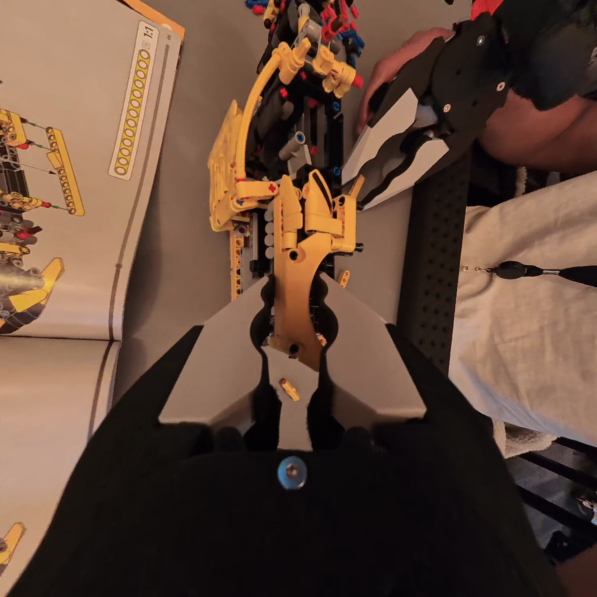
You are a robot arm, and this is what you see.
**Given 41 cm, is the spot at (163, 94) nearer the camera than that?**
yes

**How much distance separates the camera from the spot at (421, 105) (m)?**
approximately 0.230 m

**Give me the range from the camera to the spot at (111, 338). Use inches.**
approximately 7.0 in

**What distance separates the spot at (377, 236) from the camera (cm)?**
approximately 31.3 cm

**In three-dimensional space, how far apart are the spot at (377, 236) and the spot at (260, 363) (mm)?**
approximately 278 mm

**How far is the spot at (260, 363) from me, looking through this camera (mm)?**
approximately 78 mm

